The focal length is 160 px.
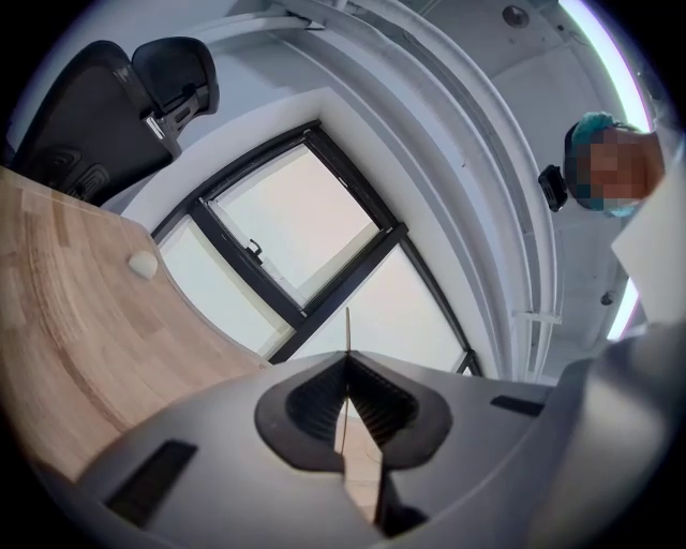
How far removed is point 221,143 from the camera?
0.457m

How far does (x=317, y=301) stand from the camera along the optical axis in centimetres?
81.8

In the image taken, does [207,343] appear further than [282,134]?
No

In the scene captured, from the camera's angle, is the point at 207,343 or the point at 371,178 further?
the point at 371,178

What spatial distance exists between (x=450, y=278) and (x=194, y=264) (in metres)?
1.536

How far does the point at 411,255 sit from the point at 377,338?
2.021 feet

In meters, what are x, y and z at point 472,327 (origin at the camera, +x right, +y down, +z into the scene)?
(1.149, 0.478, 1.181)

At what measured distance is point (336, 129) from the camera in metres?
0.758

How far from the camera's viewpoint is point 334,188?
90.3 centimetres

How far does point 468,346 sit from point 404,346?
38.36 inches

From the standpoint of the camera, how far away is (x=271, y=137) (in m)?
0.664

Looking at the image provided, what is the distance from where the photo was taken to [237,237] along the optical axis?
71.1 cm

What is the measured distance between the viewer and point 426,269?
43.78 inches

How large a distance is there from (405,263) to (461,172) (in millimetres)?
671

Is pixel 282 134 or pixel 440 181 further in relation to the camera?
pixel 440 181

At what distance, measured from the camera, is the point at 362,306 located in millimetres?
988

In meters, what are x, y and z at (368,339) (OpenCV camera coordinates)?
(0.161, 0.426, 1.004)

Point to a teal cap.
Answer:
(591, 129)
